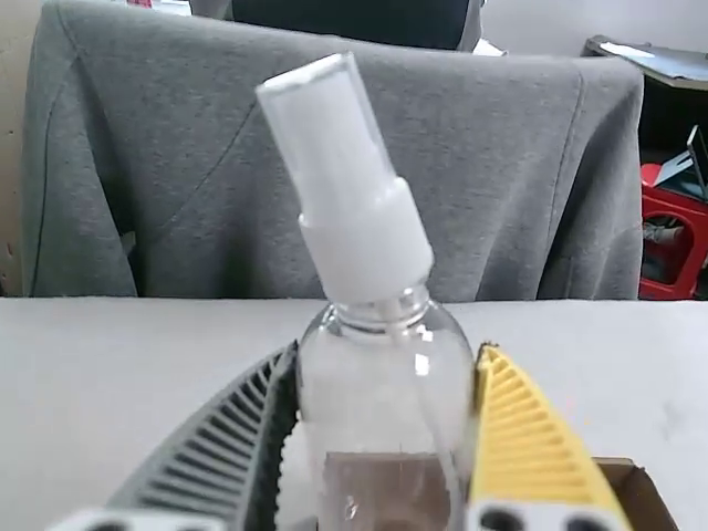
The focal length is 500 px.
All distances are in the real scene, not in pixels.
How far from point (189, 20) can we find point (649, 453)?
43.4cm

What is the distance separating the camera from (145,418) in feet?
1.040

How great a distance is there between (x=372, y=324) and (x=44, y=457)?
281 millimetres

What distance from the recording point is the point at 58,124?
0.386m

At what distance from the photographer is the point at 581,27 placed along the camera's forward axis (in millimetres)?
1761

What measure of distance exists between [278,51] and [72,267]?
0.275 meters

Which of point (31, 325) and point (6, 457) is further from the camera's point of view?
point (31, 325)

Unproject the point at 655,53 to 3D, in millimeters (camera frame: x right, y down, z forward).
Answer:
(1052, -748, 1753)

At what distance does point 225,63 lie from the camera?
1.155ft

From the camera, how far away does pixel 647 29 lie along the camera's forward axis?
5.802 ft

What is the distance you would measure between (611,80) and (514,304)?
0.195m

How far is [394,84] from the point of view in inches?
14.27

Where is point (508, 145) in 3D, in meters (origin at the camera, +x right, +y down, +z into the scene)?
(0.115, -0.091, 0.377)

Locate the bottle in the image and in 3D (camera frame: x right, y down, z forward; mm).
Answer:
[382, 382], at (5, 24, 103)

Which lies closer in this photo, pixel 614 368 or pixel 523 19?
pixel 614 368

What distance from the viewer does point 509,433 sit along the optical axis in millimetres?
95

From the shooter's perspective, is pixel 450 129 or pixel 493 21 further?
pixel 493 21

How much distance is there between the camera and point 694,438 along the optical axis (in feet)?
1.131
